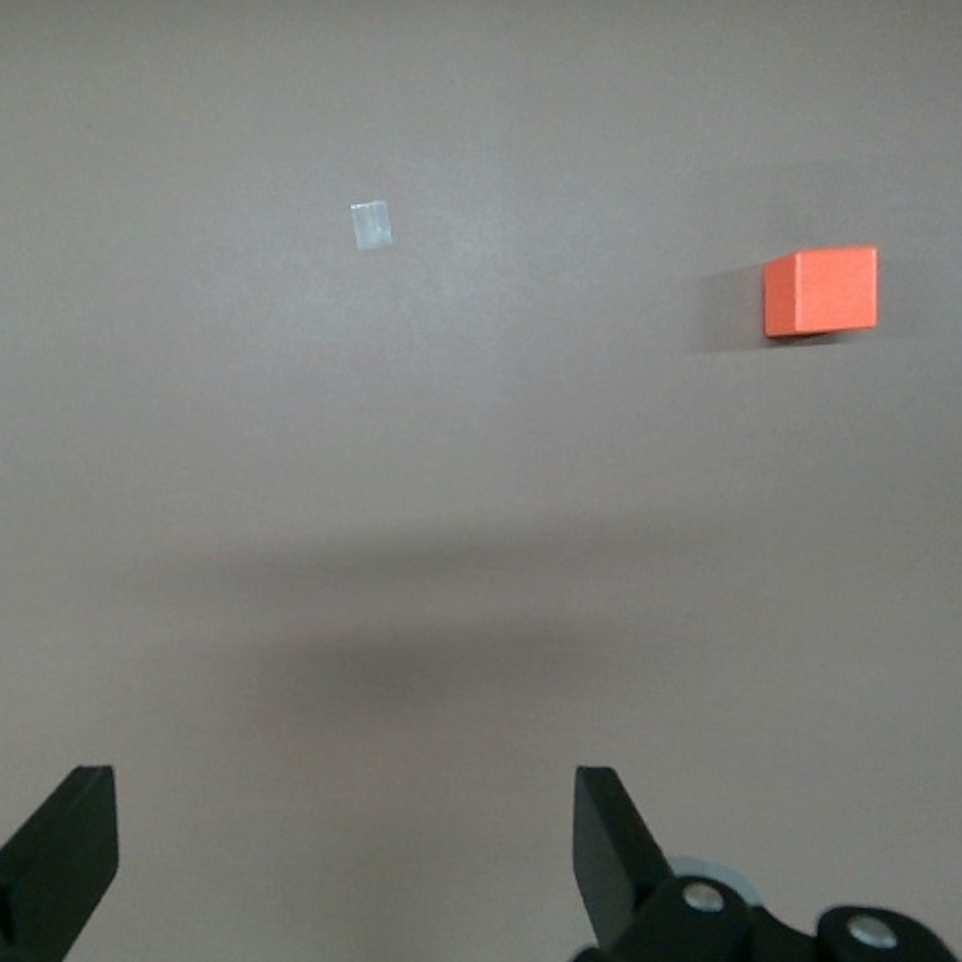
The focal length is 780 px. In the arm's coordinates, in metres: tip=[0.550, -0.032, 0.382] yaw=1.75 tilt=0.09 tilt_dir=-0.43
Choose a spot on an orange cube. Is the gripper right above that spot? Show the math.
Orange cube: pixel (820, 291)
Spot straight below the gripper: (411, 489)
Offset right in the picture ≈ 0.253 m
Offset up in the picture ≈ 0.125 m
Picture right, in the arm's axes = (cos(yaw), sin(yaw)) = (cos(1.75), sin(1.75)) = (-0.178, 0.984)
Picture up, in the arm's axes = (-sin(yaw), cos(yaw)) = (-0.984, -0.178)
Move = offset right × picture right + offset up × picture up = 0.253 × (-0.178, 0.984) + 0.125 × (-0.984, -0.178) = (-0.168, 0.227) m
Goal = tip + move = (0.550, -0.032) + (-0.168, 0.227) = (0.382, 0.195) m
Distance to move = √((-0.168)² + 0.227²) = 0.282 m
Lined up (within 0.02 m)? 0.282 ≥ 0.02, so no
